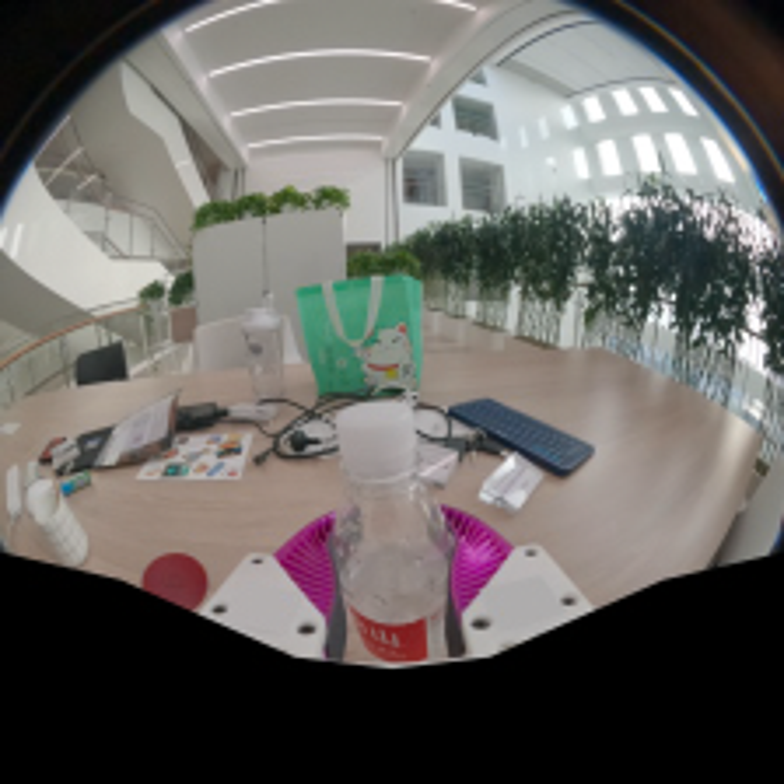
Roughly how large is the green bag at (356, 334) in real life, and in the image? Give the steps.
Actual size ≈ 23.5 cm
Opposite edges: (304, 338), (416, 330)
Apparent size = √((416 - 304)² + (338 - 330)²) = 112 px
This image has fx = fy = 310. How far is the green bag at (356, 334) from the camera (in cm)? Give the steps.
Depth = focal length · actual size / apparent size = 310 · 23.5 / 112 = 65.0 cm
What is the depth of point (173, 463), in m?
0.40
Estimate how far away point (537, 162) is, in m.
3.82
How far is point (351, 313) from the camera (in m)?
0.59
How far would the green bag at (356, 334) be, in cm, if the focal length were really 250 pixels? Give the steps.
Depth = focal length · actual size / apparent size = 250 · 23.5 / 112 = 52.5 cm
